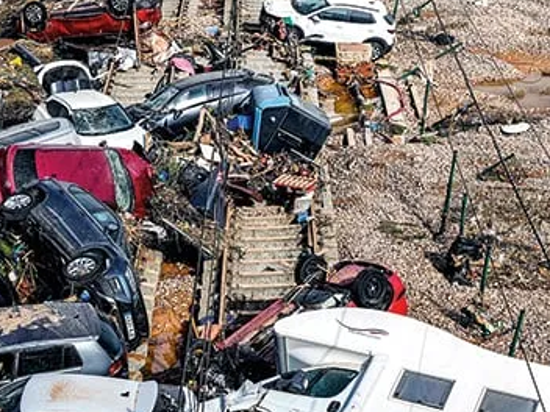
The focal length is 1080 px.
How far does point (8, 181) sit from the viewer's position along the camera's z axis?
1687 centimetres

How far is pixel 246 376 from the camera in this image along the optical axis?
13.8 metres

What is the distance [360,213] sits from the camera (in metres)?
19.1

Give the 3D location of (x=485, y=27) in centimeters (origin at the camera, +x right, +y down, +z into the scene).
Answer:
(544, -465, 2873)

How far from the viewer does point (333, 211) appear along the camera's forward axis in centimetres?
1875

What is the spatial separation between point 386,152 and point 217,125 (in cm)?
361

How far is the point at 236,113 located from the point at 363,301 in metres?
6.59

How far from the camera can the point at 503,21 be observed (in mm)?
29203

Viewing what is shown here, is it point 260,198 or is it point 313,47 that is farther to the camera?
point 313,47

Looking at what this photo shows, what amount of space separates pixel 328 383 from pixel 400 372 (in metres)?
0.81

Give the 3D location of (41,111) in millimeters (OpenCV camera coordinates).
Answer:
(-4312, -1744, 19657)

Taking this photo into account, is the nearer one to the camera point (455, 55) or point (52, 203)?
point (52, 203)

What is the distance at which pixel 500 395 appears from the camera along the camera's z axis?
38.7 ft

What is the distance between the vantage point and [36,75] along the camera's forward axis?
22.4m

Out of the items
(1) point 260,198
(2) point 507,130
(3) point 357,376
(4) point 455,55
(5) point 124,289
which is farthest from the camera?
(4) point 455,55

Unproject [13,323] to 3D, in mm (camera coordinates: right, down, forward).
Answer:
(-3297, 1484, 13307)

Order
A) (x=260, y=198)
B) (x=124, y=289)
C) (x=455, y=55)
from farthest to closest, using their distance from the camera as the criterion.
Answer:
(x=455, y=55)
(x=260, y=198)
(x=124, y=289)

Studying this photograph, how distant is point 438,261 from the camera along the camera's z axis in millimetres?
17724

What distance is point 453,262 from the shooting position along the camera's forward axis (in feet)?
56.6

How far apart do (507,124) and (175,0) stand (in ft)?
32.1

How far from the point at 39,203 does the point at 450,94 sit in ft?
39.1

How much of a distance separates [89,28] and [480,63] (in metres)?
9.45

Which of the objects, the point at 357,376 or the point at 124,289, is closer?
the point at 357,376
